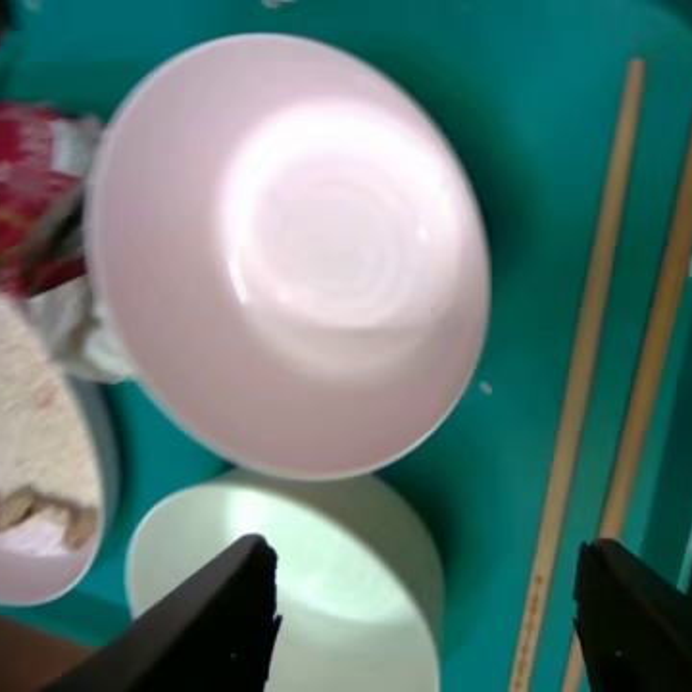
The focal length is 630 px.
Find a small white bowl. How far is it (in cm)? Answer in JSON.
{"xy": [291, 262], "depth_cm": 21.4}
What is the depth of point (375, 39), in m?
0.187
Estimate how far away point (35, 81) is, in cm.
22.8
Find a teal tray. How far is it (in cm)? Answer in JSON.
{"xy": [510, 66], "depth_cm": 17.7}
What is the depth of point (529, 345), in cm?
20.1
